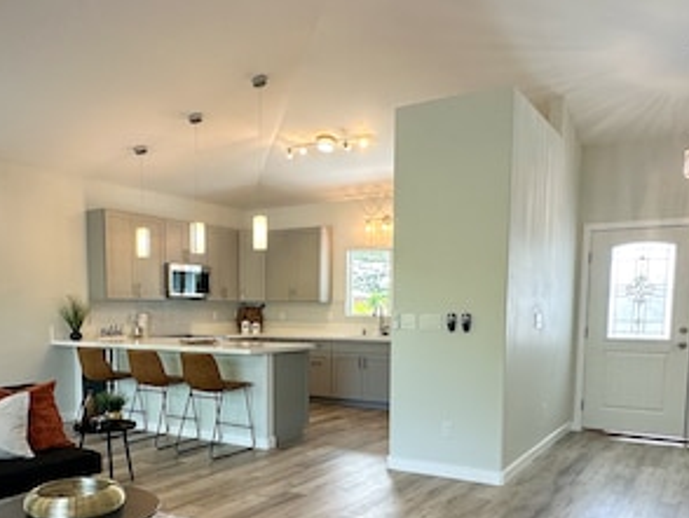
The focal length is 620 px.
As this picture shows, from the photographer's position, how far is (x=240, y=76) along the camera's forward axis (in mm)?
5366

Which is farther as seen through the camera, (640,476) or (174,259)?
(174,259)

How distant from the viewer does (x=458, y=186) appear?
4652 mm

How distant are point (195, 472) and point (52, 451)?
134 centimetres

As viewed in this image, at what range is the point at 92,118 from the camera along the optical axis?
5.69 m

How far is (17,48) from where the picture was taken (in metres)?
4.44

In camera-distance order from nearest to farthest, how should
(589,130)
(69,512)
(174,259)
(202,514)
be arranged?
1. (69,512)
2. (202,514)
3. (589,130)
4. (174,259)

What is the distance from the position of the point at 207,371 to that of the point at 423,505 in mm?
2218

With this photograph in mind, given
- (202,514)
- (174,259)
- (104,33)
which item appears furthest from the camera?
(174,259)

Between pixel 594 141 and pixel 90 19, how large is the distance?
4678mm

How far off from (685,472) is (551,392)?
1.23 metres

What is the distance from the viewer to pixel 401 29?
468cm

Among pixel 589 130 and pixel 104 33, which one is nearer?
pixel 104 33

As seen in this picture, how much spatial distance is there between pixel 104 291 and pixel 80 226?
2.52ft

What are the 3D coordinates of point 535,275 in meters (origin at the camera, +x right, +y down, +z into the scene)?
(1.47, 0.18, 5.10)

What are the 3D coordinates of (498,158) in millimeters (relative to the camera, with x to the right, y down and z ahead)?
(1009, -628, 4514)

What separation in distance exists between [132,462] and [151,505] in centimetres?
260

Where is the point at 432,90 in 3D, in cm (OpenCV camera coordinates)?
(67, -129, 544)

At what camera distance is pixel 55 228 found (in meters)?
6.55

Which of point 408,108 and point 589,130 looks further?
point 589,130

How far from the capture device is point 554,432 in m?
5.88

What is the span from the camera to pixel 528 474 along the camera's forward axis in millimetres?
4656

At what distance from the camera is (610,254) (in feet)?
21.4
